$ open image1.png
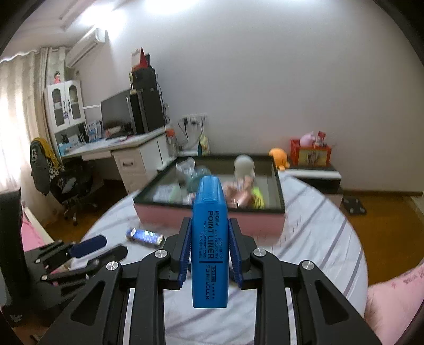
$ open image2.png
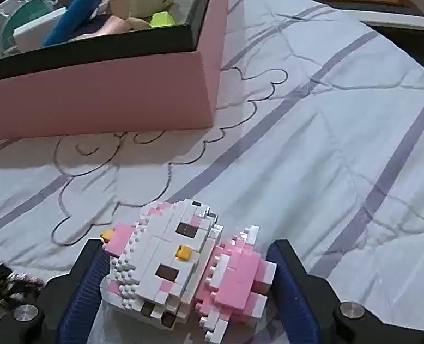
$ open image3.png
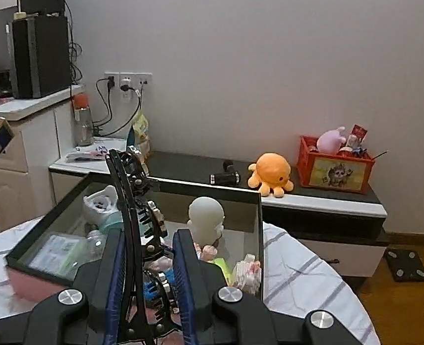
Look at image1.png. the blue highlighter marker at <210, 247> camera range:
98 millimetres
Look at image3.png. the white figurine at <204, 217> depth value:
392 millimetres
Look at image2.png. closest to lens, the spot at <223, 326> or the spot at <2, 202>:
the spot at <223, 326>
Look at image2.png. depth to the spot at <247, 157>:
154 millimetres
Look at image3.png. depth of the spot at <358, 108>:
1318 millimetres
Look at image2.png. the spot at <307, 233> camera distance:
123 millimetres
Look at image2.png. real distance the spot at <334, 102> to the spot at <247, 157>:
61 millimetres
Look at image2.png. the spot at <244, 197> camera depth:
139 millimetres
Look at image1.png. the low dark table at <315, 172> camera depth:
1001 millimetres
